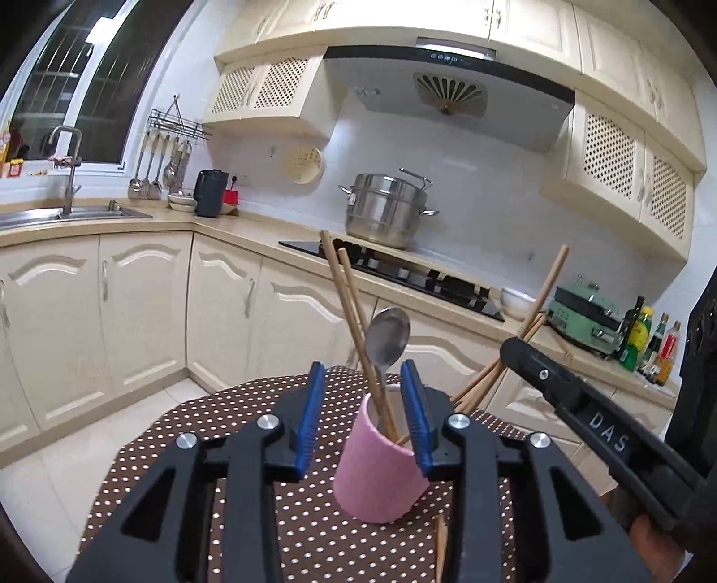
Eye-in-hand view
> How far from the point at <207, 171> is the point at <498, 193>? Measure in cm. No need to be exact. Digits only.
136
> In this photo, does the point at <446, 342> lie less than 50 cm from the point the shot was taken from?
No.
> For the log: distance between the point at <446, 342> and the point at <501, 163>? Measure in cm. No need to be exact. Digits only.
91
